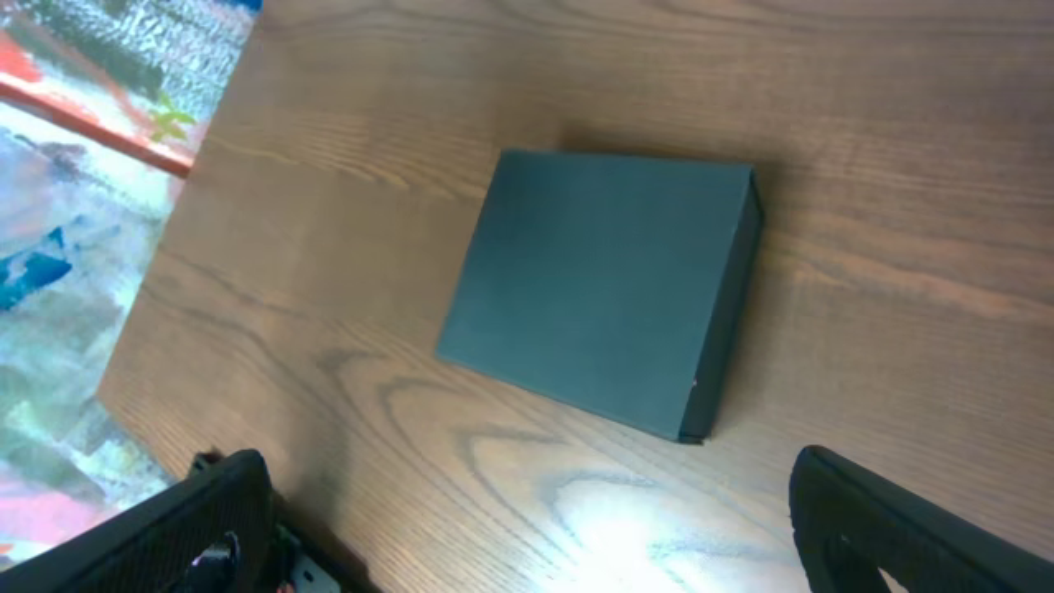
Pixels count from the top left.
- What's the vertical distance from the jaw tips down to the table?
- 333 millimeters
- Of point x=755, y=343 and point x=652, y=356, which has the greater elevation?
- point x=652, y=356
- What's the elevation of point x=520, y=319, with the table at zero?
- 85 millimeters
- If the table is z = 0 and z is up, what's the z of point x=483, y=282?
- 84 millimeters
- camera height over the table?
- 421 millimeters
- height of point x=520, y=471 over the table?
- 0 millimeters
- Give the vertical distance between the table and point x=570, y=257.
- 85 millimeters
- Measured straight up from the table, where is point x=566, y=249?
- 85 millimeters
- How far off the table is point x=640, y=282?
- 85 millimeters
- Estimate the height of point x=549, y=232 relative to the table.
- 85 millimeters
